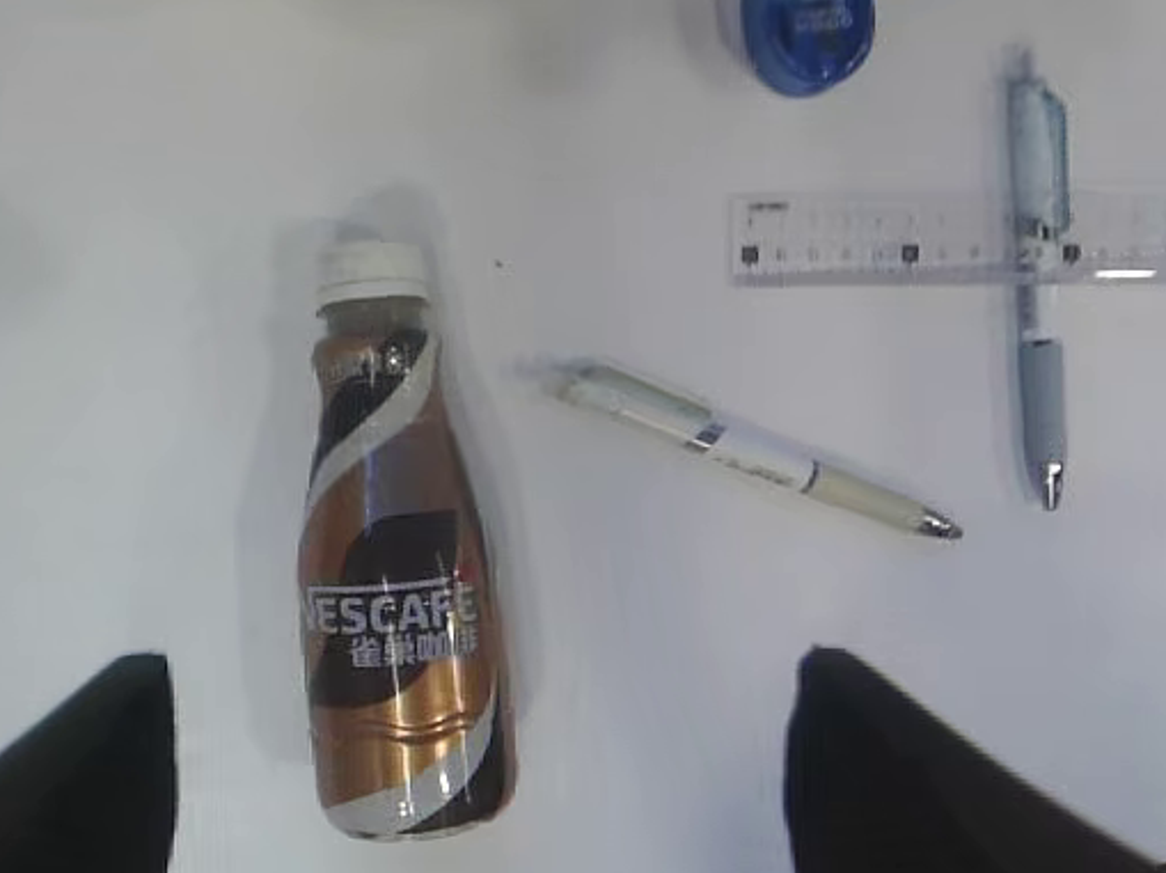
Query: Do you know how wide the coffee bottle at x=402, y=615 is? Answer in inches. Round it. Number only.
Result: 2
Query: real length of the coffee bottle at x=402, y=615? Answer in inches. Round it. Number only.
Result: 6
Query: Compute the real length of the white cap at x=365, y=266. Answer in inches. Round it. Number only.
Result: 1
